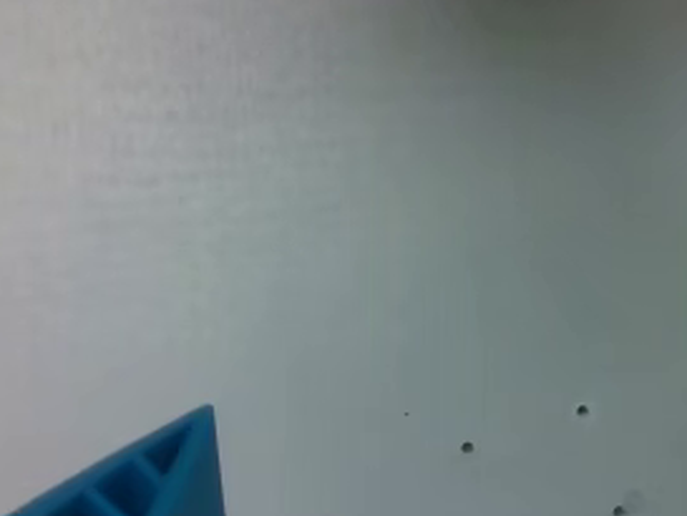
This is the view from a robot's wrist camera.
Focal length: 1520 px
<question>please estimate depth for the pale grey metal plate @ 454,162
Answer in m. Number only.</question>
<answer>0.458</answer>
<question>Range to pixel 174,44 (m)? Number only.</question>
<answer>0.451</answer>
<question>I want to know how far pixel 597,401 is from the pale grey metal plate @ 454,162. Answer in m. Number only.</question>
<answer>0.094</answer>
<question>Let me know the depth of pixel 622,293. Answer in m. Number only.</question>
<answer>0.471</answer>
